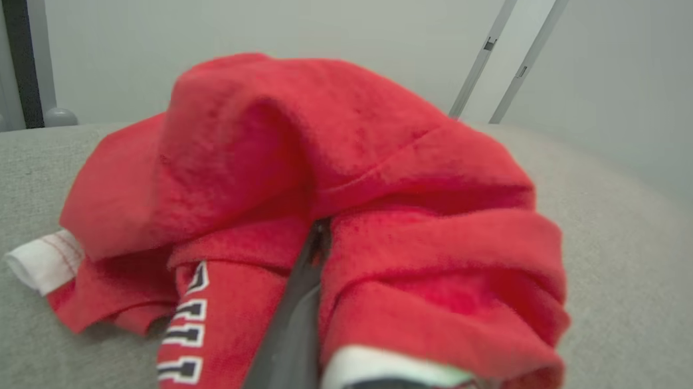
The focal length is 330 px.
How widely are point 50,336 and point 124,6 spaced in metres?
0.480

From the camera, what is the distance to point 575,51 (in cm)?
73.9

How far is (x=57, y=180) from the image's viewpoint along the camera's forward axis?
0.182 metres

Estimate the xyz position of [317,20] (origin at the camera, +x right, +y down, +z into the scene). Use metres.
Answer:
(-0.054, -0.323, 0.612)

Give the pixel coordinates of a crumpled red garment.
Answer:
(313,171)

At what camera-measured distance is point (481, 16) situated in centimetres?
86.6

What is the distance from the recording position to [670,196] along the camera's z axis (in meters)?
0.497

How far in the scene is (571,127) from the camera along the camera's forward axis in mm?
770

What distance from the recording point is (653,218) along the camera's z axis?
377mm

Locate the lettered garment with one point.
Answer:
(347, 192)

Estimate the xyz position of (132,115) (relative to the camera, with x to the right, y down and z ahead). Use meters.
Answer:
(-0.340, -0.125, 0.507)

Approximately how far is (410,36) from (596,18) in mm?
394

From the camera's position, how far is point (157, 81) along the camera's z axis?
1.662 ft

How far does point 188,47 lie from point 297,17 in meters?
0.198

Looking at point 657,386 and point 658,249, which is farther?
point 658,249

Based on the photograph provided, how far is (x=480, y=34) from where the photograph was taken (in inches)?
35.22

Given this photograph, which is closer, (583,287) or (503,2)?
(583,287)

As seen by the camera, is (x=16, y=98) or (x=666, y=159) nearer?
(x=16, y=98)

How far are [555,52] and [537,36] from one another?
0.199 feet
